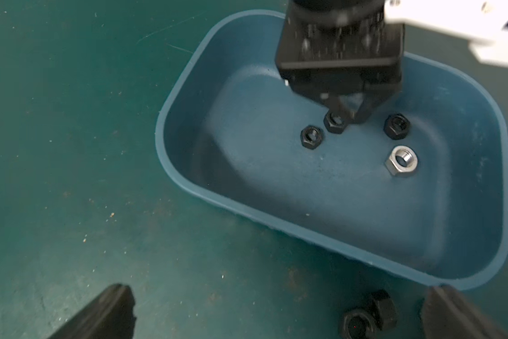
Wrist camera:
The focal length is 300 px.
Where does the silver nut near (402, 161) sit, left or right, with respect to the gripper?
I'd say right.
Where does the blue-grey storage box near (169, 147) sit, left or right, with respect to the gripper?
I'd say left.
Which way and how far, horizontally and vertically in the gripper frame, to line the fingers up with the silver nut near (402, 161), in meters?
It's 0.118 m right and 0.061 m down.
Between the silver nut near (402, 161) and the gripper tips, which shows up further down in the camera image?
In the camera image, the gripper tips appear further down.
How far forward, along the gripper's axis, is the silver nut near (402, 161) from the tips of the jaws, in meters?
0.178 m forward.
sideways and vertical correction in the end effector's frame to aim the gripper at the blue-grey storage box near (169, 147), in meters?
You'd move 0.077 m left and 0.022 m down.
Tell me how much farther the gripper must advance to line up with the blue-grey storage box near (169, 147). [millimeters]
About 131 mm along the axis.
